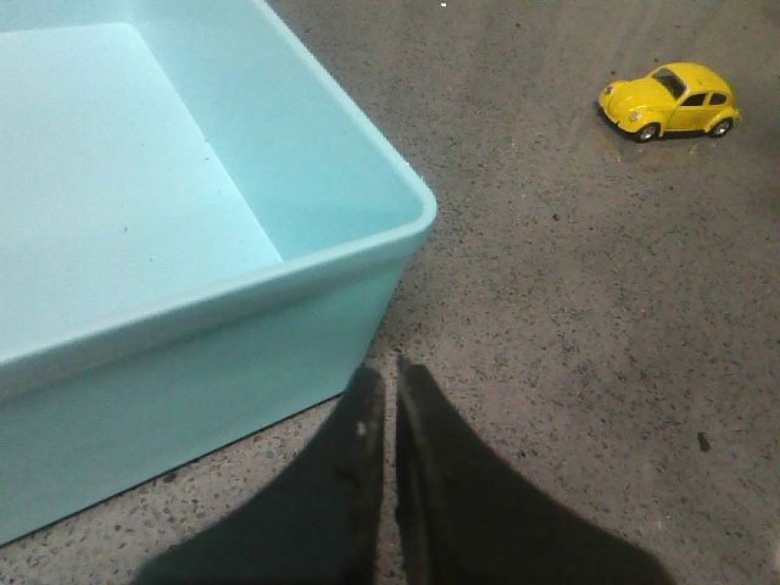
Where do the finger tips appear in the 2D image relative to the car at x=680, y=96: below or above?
Below.

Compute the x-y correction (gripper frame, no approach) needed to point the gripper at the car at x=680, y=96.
Right 20.2 centimeters and up 3.6 centimeters.

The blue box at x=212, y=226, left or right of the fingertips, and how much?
Left 8.1 centimeters.

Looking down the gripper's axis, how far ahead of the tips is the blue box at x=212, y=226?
17.7 centimeters.

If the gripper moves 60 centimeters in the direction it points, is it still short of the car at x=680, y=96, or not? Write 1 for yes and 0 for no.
0

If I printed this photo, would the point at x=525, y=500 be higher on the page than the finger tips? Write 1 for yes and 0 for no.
0.

